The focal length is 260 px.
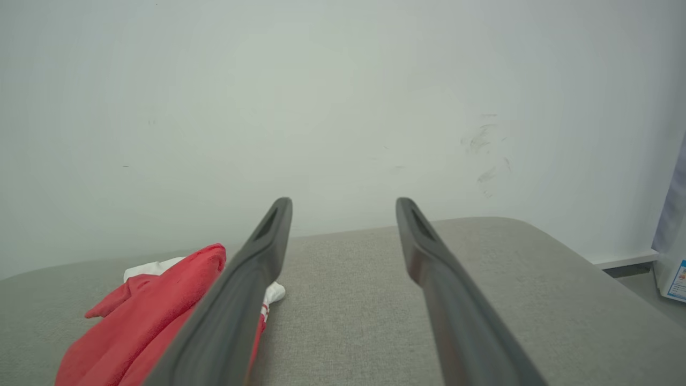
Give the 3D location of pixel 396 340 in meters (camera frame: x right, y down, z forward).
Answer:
(0.055, 0.149, 0.256)

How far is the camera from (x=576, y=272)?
32.1cm

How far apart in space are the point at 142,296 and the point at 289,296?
0.162 m

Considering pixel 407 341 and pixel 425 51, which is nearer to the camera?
pixel 407 341

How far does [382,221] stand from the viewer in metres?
0.666

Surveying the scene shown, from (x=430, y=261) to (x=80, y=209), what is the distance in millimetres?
914

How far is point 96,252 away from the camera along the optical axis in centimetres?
69.3

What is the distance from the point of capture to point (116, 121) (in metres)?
0.586

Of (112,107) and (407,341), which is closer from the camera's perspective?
(407,341)

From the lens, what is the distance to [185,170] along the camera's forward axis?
0.623 m

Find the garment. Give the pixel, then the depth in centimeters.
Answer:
(145, 316), 25.2 centimeters

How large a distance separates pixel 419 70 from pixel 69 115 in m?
0.811

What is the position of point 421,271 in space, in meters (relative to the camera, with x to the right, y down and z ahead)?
(0.025, 0.025, 0.080)

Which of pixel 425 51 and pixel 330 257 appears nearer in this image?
pixel 330 257

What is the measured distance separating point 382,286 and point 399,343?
0.083 meters

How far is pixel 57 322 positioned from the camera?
331mm

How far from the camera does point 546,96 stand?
0.572 meters

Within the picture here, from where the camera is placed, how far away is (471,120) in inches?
23.18
